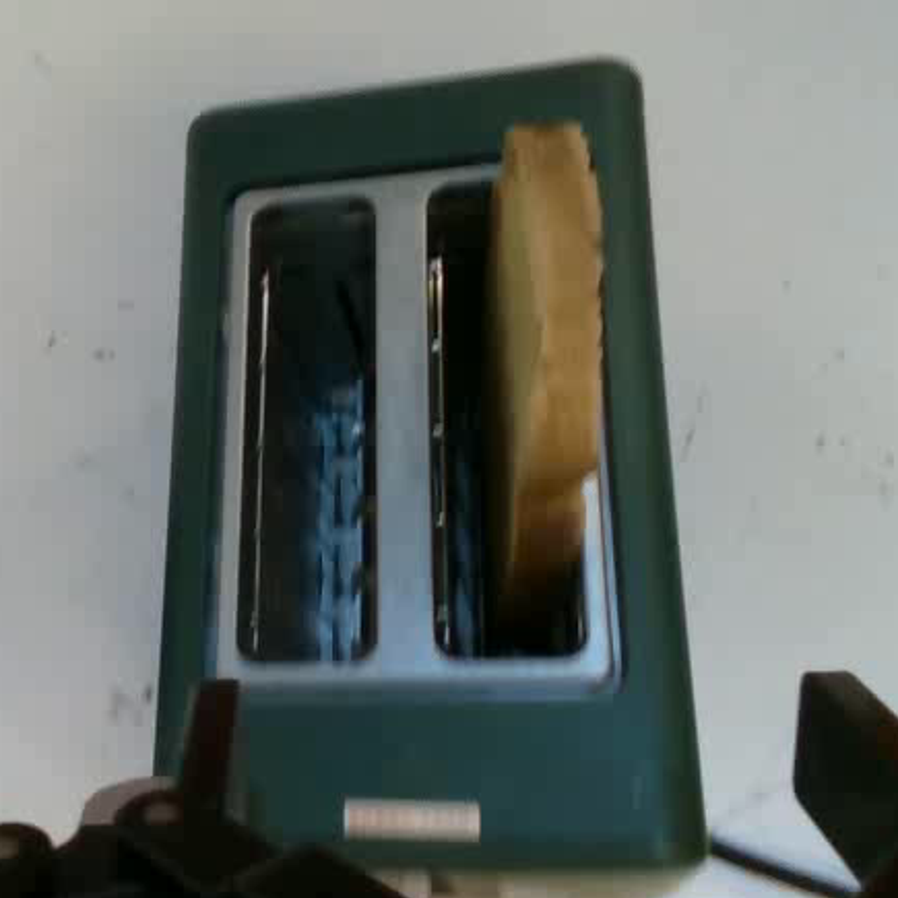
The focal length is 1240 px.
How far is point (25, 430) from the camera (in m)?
0.517
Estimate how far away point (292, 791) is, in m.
0.287
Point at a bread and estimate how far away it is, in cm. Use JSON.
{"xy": [546, 252], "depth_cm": 26.6}
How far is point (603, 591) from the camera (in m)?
0.286
